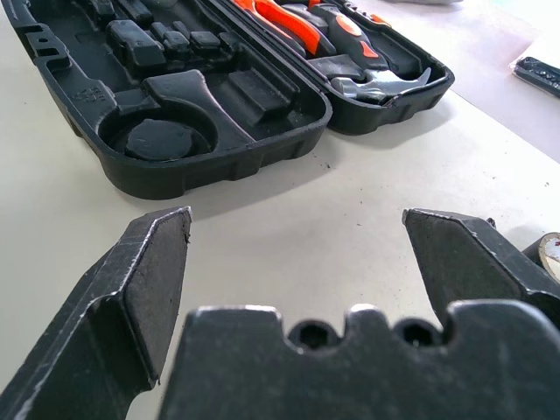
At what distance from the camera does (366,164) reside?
240 millimetres

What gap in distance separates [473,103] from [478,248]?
324 mm

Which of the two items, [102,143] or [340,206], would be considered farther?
[340,206]

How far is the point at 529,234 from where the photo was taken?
0.223 m

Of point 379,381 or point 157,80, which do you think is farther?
point 157,80

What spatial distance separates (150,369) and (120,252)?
0.078 ft

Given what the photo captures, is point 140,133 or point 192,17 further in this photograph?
point 192,17

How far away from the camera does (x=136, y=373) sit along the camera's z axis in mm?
66

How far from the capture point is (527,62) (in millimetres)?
383

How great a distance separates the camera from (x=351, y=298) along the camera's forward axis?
0.161 metres

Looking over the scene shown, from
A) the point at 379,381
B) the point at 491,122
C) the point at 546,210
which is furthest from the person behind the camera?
the point at 491,122

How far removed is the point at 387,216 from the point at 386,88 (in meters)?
0.102

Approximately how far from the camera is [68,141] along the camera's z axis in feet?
0.672

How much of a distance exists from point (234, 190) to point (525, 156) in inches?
10.01

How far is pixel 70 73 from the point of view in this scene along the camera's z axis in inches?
7.34

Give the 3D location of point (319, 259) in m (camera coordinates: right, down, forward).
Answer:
(0.024, 0.027, 0.174)

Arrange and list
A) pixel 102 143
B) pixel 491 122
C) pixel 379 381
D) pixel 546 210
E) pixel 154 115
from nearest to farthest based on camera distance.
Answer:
pixel 379 381 → pixel 102 143 → pixel 154 115 → pixel 546 210 → pixel 491 122

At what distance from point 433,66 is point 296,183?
17.4 cm

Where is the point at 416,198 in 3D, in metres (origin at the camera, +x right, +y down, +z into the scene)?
(0.095, -0.005, 0.226)

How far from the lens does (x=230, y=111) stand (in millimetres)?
228

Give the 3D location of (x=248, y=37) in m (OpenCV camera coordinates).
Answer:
(-0.018, -0.125, 0.255)

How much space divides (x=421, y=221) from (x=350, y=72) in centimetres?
19.4

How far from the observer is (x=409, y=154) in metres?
0.258
